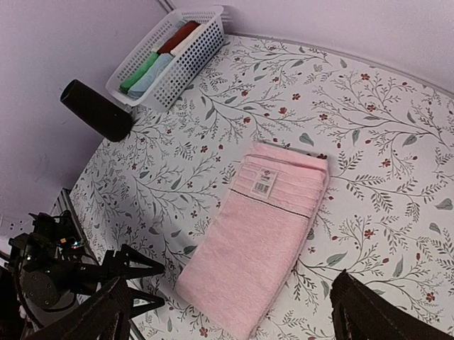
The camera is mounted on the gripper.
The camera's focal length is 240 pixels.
Q1. Determine where the white tag lies with respect to the gripper's fingertips, reporting x, y, z in centimetres with camera axes x right, y down, z forward.
A1. [5.7, -2.7, 29.5]

